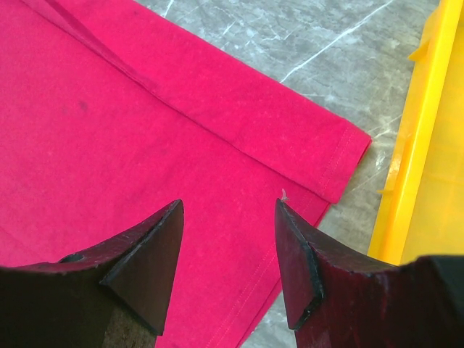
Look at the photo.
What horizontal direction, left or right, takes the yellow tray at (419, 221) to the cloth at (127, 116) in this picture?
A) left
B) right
A
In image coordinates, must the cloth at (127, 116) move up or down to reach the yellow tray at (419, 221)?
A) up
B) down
B
